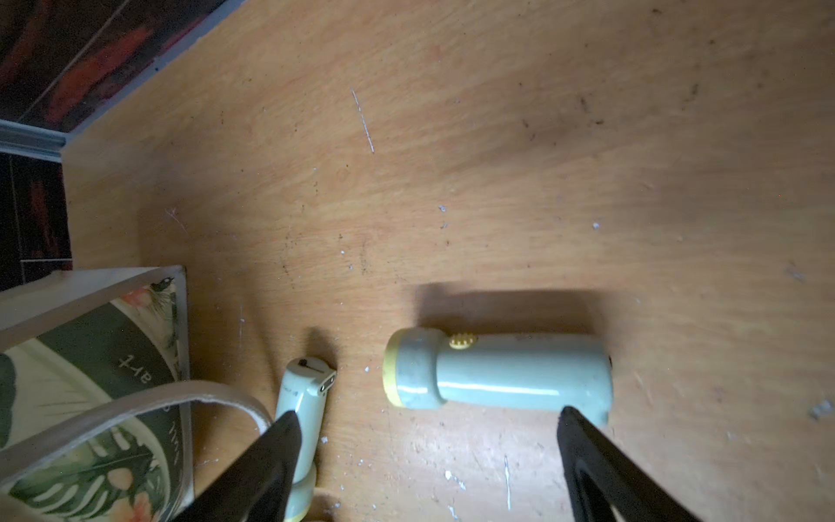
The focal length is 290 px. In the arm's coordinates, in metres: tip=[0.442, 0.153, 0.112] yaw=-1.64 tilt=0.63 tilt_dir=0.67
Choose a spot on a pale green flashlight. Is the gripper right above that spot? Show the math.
Pale green flashlight: pixel (497, 374)
Going straight down, the gripper lands at: (482, 363)
Offset right in the image ≈ 0.008 m
Offset up in the image ≈ -0.004 m
Image right, in the arm's axes = (cos(yaw), sin(yaw)) = (cos(-1.64), sin(-1.64)) = (-0.069, -0.998)
Image up, in the arm's axes = (-sin(yaw), cos(yaw)) = (0.998, -0.069)
Move = offset right × image right + offset up × image up = 0.008 × (-0.069, -0.998) + (-0.004) × (0.998, -0.069) = (-0.005, -0.008) m
Target = tip + move = (0.442, 0.153) + (-0.005, -0.008) = (0.437, 0.145) m
Length of the move = √((-0.005)² + (-0.008)²) = 0.009 m
Lined up (within 0.02 m)? 0.009 < 0.02, so yes
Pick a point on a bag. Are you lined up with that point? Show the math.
Bag: pixel (90, 361)
Going straight down, the gripper lands at: (482, 363)
Offset right in the image ≈ -0.293 m
Offset up in the image ≈ -0.025 m
Image right, in the arm's axes = (cos(yaw), sin(yaw)) = (cos(-1.64), sin(-1.64)) = (-0.069, -0.998)
Image up, in the arm's axes = (-sin(yaw), cos(yaw)) = (0.998, -0.069)
Move = offset right × image right + offset up × image up = -0.293 × (-0.069, -0.998) + (-0.025) × (0.998, -0.069) = (-0.005, 0.294) m
Target = tip + move = (0.442, 0.153) + (-0.005, 0.294) = (0.437, 0.447) m
Length of the move = √((-0.005)² + 0.294²) = 0.294 m
Lined up (within 0.02 m)? 0.294 ≥ 0.02, so no
